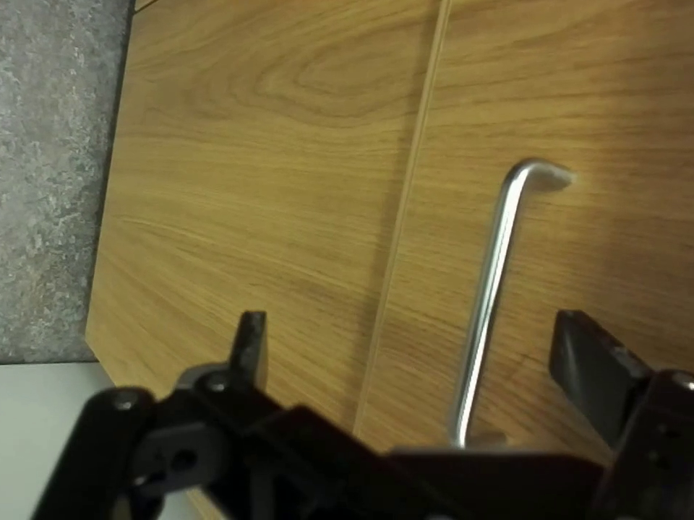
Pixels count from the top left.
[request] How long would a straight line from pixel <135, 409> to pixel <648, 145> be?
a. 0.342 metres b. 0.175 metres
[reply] b.
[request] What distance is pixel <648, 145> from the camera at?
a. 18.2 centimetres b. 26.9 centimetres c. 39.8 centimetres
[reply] a.
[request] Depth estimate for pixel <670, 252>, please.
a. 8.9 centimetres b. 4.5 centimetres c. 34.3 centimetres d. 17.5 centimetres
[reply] d.
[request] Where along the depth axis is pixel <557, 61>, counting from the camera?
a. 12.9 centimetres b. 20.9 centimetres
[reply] b.
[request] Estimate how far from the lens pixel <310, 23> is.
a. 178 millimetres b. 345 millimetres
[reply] b.
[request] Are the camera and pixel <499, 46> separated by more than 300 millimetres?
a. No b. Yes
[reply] a.
